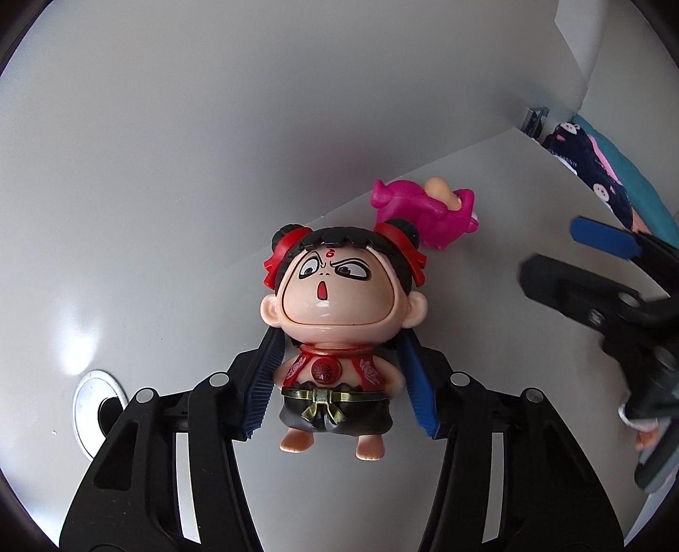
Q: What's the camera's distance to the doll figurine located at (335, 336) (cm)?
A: 8.7
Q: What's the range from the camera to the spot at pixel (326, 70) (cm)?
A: 9.9
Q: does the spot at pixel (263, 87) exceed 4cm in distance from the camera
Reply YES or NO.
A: YES
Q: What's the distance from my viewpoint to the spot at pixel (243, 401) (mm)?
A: 68
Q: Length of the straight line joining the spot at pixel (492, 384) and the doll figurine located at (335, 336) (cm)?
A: 10.4
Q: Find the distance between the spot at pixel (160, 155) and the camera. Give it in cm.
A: 8.1
